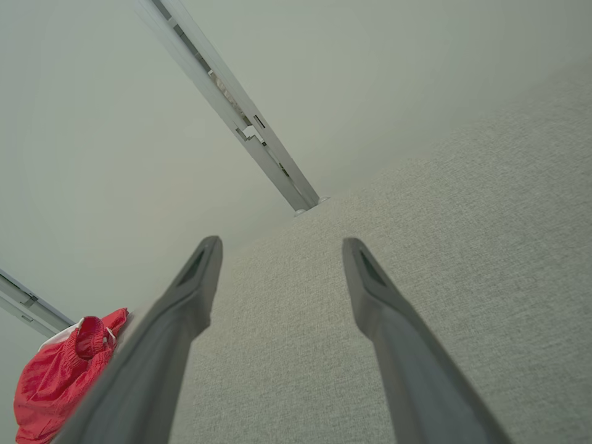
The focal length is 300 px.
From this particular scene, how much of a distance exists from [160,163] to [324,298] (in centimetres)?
62.0

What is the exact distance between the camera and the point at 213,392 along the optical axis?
29.0 cm

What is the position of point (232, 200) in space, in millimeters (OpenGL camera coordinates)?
(-167, 57, -797)

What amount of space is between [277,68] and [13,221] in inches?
33.97

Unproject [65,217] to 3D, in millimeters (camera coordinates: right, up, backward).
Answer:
(-660, 13, -816)

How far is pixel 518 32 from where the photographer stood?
0.599 meters

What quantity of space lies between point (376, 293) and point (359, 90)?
658mm

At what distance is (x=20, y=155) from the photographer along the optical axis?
0.714m

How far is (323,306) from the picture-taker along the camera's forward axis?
28.8 cm

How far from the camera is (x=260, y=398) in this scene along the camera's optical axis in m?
0.254

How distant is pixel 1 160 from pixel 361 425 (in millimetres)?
1000

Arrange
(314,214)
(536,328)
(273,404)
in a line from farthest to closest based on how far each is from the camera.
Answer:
(314,214)
(273,404)
(536,328)

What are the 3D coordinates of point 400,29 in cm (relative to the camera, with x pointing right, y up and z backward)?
(20.4, 37.6, -60.2)

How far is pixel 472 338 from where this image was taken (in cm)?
19.8

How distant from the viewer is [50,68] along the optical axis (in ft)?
2.025

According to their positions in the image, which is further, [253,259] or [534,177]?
[253,259]

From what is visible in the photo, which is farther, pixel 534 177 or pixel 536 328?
pixel 534 177

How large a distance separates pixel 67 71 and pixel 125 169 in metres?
0.244

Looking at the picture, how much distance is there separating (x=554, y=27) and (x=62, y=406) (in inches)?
41.94

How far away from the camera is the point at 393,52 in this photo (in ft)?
2.041

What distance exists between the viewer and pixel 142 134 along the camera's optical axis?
0.703m

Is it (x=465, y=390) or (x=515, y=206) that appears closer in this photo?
(x=465, y=390)

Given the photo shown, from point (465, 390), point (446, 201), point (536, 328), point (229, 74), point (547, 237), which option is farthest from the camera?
point (229, 74)
